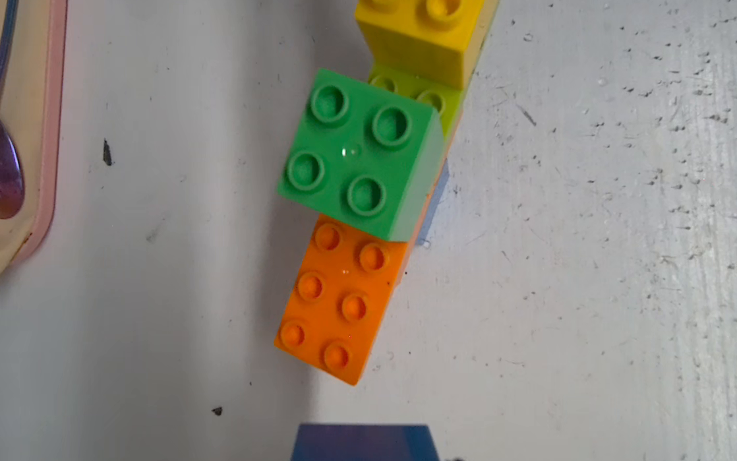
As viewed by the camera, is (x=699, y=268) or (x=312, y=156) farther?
(x=699, y=268)

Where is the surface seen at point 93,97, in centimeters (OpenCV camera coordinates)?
(-15.1, -6.8, 23.9)

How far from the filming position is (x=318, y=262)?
127mm

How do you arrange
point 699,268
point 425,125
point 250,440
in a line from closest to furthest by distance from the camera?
point 425,125
point 699,268
point 250,440

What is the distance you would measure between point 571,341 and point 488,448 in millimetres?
55

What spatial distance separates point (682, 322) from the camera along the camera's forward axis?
0.583ft

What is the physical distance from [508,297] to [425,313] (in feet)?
0.117

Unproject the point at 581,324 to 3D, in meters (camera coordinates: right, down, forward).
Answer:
(0.087, 0.036, 0.185)

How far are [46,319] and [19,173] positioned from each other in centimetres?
7.5

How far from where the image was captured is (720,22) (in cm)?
18.1

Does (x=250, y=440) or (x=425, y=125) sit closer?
(x=425, y=125)

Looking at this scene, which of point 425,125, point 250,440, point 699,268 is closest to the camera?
point 425,125

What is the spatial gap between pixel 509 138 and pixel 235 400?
0.560 ft

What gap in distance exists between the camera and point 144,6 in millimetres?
236

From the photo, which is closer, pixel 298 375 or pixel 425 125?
pixel 425 125

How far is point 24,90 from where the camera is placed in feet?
0.780

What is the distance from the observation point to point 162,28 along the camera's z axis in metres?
0.232

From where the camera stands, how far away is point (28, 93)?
0.237 metres

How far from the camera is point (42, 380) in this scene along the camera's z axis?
0.236 m

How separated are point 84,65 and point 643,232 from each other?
0.287m

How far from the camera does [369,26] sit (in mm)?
123

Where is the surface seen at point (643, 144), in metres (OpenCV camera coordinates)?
(0.111, -0.033, 0.184)

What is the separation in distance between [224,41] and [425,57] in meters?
0.141
